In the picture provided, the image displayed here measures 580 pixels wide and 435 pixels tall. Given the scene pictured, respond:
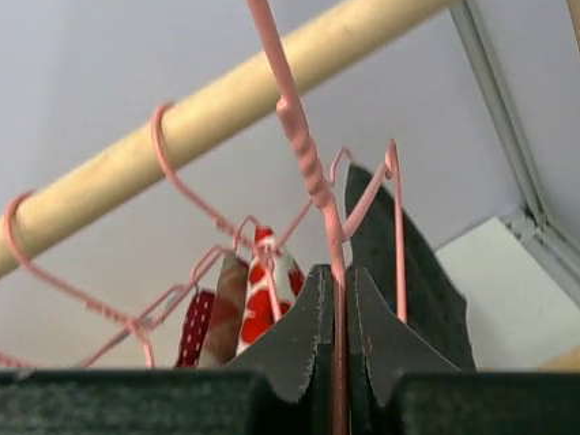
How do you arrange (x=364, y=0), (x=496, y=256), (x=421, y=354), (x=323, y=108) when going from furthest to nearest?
1. (x=496, y=256)
2. (x=323, y=108)
3. (x=364, y=0)
4. (x=421, y=354)

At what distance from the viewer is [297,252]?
2.807 feet

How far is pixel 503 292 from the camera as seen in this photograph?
77.2cm

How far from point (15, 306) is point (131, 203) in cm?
24.2

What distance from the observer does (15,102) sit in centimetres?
67.9

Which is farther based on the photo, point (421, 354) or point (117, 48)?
point (117, 48)

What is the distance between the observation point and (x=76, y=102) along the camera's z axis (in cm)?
69.1

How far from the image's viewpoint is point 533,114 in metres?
0.717

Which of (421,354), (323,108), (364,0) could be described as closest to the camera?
(421,354)

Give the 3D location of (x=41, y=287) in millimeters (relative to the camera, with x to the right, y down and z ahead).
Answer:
(-359, 102, 815)

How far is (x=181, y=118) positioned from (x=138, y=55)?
460 mm

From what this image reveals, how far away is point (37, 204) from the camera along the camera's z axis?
28.0cm

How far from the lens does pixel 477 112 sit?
78.1 cm

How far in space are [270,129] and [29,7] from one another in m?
0.314

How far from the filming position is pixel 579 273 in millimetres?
755

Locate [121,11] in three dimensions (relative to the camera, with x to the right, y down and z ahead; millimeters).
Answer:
(-196, -243, 644)

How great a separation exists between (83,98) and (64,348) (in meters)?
0.415

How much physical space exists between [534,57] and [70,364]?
827 millimetres

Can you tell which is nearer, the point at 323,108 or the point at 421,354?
the point at 421,354

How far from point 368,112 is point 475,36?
0.181 meters

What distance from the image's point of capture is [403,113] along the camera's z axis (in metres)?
0.763

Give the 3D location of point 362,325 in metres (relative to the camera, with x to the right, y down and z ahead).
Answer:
(0.014, 0.020, 0.099)

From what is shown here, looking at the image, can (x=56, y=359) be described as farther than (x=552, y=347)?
Yes
